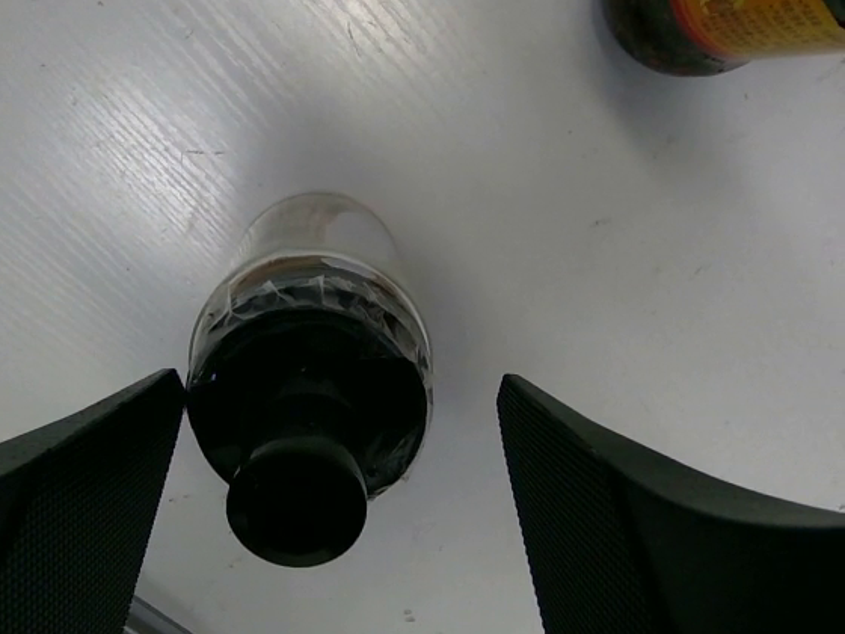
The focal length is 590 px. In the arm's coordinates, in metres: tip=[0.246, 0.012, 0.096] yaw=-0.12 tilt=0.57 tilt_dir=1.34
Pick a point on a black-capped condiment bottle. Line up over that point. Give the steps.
Black-capped condiment bottle: pixel (310, 399)
Where the gripper would land: (336, 381)
Offset right in the picture ≈ -0.006 m
Offset up in the picture ≈ 0.013 m (as if seen from straight overhead; perspective puts the point's pixel below the landing spot)
Picture right, in the arm's axes = (cos(yaw), sin(yaw)) = (cos(-0.12), sin(-0.12)) = (0.993, -0.120)
Picture up, in the arm's axes = (-sin(yaw), cos(yaw)) = (0.120, 0.993)
Move = offset right × picture right + offset up × picture up = -0.006 × (0.993, -0.120) + 0.013 × (0.120, 0.993) = (-0.004, 0.014) m
Goal = tip + move = (0.246, 0.012) + (-0.004, 0.014) = (0.242, 0.026) m
Distance to move = √((-0.004)² + 0.014²) = 0.015 m
Lined up to begin with (within 0.02 m)? 0.015 < 0.02, so yes
